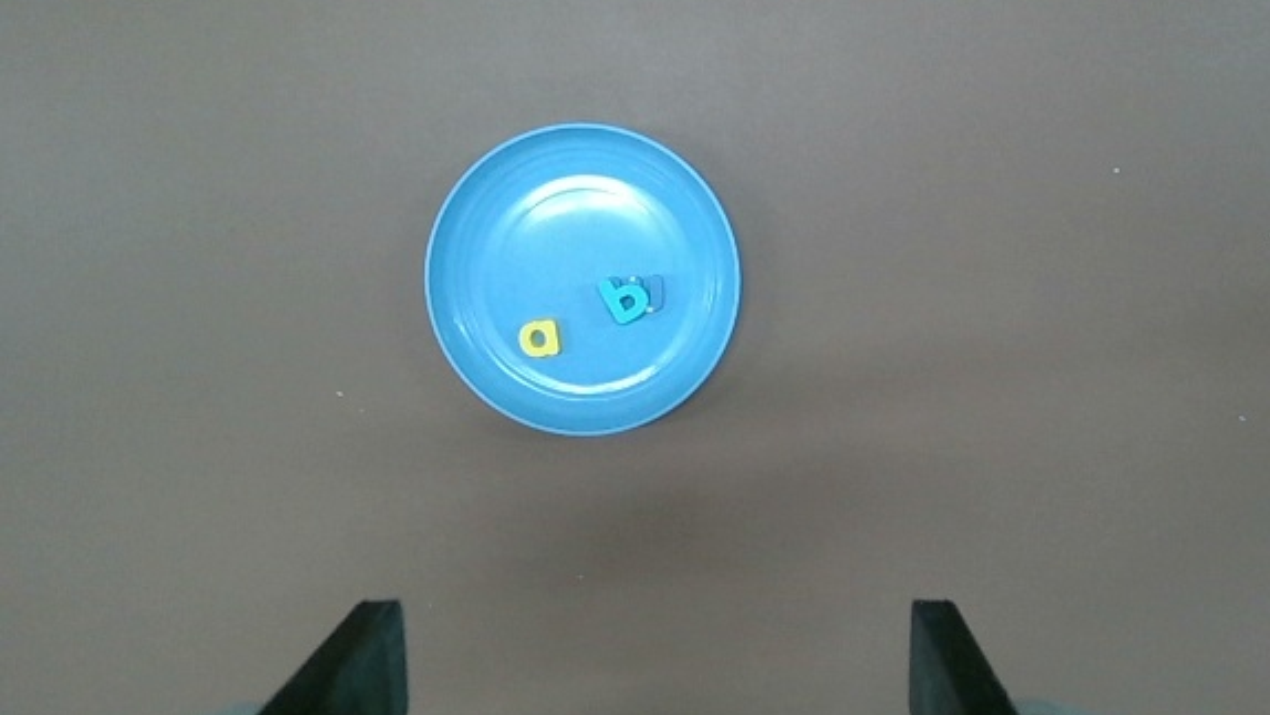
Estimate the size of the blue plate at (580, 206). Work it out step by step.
Real size ~ 19.8 cm
Opposite edges: (425, 280), (742, 280)
Apparent size = 742 - 425 = 317 px
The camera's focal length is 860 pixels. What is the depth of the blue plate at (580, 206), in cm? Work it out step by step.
Depth = focal length * real size / apparent size = 860 * 19.8 / 317 = 53.7 cm
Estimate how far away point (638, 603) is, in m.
0.588
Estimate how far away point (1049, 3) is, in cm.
55.9
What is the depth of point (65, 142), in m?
0.540
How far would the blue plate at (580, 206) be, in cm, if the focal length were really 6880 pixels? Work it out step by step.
Depth = focal length * real size / apparent size = 6880 * 19.8 / 317 = 429.7 cm
